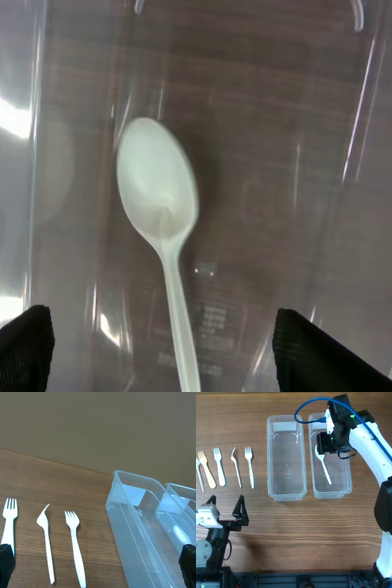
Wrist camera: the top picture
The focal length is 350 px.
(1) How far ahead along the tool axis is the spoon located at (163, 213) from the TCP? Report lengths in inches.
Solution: 3.0 in.
